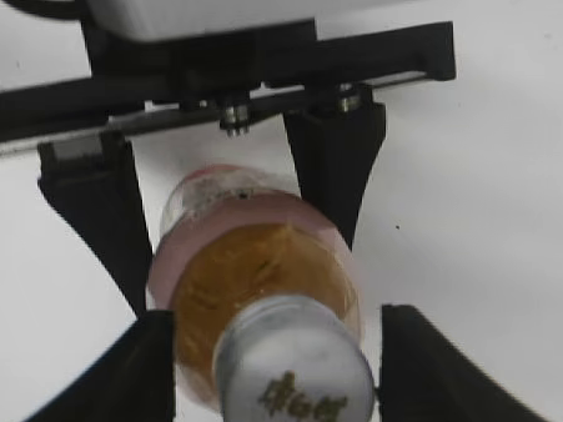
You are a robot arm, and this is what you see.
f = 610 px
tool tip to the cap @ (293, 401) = 0.021m
